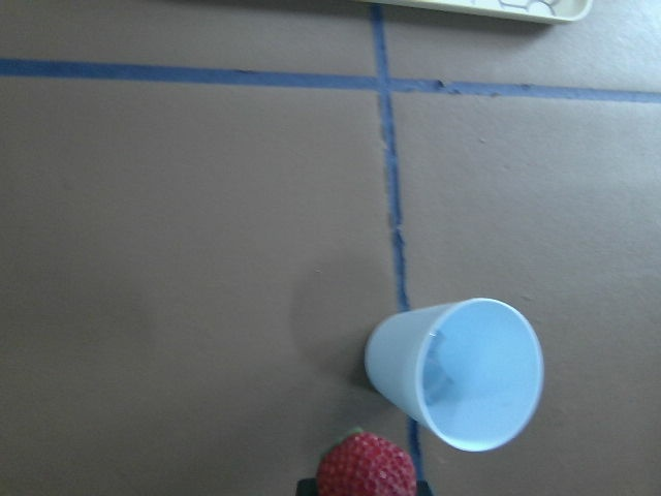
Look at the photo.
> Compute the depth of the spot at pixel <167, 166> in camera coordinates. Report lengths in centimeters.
I'd estimate 28.2 cm.
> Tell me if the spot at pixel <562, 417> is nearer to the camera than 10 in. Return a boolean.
false
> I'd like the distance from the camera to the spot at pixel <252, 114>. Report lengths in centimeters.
It's about 30.3 cm away.
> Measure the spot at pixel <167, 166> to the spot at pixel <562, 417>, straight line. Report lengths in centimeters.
~34.2 cm
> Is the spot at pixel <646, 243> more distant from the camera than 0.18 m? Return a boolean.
true
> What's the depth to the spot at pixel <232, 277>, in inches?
Its depth is about 11.5 in.
